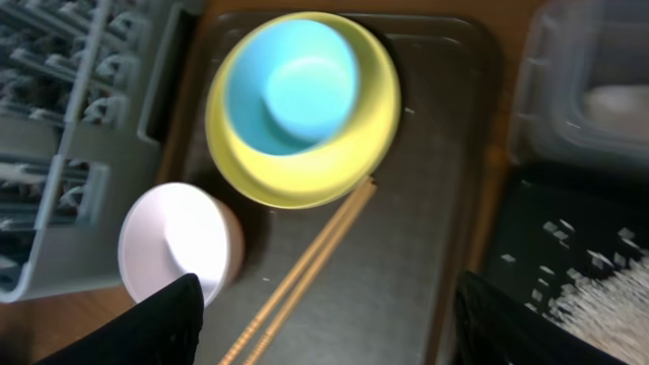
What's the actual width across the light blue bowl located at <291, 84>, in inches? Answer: 4.7 inches
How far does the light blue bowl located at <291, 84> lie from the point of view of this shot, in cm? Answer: 32.3 centimetres
